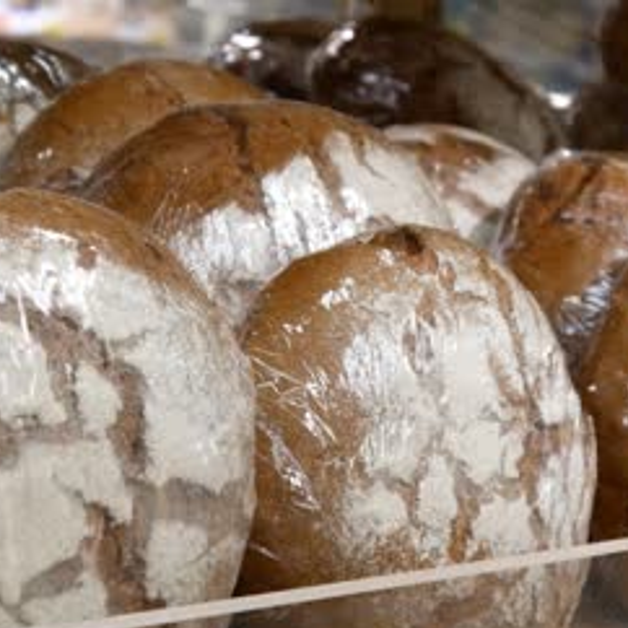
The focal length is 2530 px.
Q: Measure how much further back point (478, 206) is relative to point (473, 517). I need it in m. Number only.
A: 0.4
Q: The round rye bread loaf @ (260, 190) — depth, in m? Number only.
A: 1.4
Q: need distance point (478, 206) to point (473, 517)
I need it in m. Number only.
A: 0.4
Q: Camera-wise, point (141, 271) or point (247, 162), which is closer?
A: point (141, 271)
